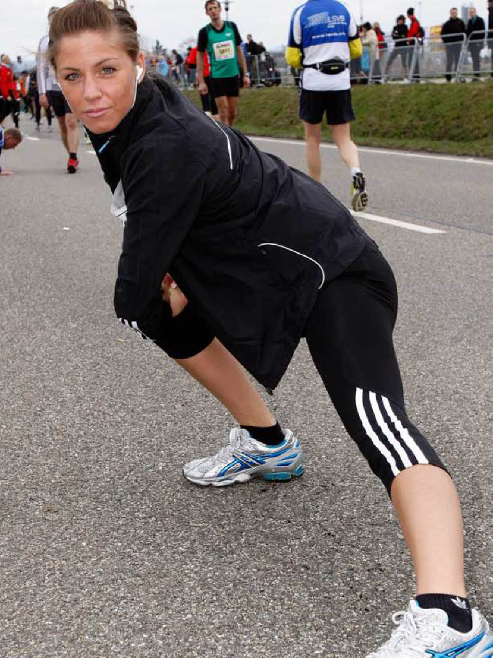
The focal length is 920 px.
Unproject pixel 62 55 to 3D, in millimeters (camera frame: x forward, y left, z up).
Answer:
(2262, 452, 673)

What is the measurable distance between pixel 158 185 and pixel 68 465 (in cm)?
151

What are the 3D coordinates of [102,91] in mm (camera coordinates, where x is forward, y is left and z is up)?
(2225, 349, 575)

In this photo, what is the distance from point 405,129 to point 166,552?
48.0 ft

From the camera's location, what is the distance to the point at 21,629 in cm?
232

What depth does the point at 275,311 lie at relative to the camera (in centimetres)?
228

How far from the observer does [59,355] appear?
4688 millimetres

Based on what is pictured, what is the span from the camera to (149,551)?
2.67 meters

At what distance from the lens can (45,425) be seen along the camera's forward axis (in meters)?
3.71

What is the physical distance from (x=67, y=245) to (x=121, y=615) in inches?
222

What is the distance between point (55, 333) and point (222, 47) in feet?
28.7

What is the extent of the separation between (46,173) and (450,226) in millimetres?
7420

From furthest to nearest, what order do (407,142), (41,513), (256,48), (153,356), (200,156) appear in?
(256,48) → (407,142) → (153,356) → (41,513) → (200,156)

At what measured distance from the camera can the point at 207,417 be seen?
146 inches

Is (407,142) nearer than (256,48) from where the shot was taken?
Yes

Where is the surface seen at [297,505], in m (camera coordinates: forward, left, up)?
(2.92, -0.16, -0.56)

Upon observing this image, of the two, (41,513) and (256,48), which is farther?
(256,48)

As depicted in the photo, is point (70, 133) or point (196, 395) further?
point (70, 133)

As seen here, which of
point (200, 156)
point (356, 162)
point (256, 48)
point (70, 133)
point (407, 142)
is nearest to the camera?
point (200, 156)

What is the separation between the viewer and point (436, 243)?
7020mm

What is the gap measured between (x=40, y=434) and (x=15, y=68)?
1840cm

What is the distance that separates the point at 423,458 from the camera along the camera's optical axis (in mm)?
2090

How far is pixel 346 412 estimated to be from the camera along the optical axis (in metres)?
2.19
